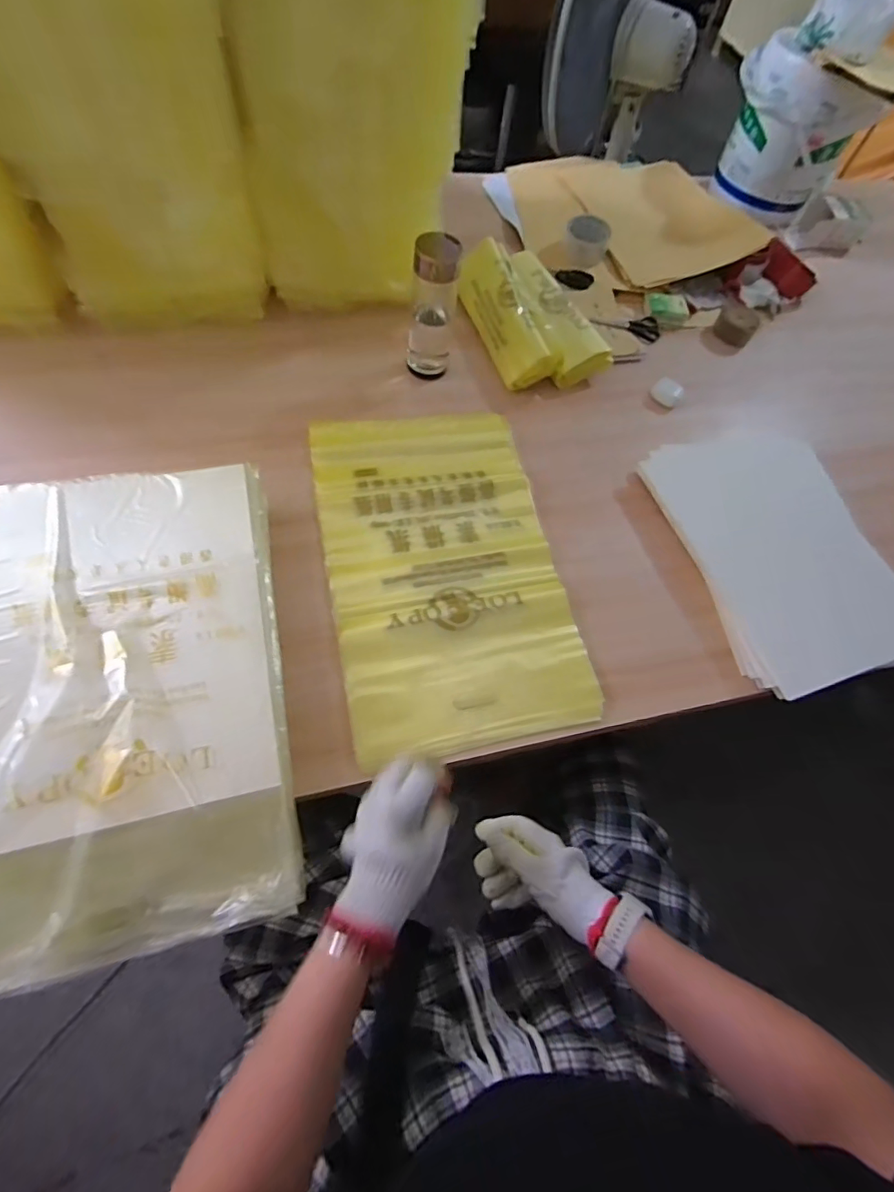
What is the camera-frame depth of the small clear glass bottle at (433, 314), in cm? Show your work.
Edge pixels: (439, 230), (426, 379)
Physical size parallel to the image plane ≈ 21.9 cm
Size in pixels = √((439 − 426)² + (379 − 230)²) = 150 px
Focal length ≈ 520 px
Distance = focal length × physical size / size in pixels = 520 × 21.9 / 150 = 75.9 cm
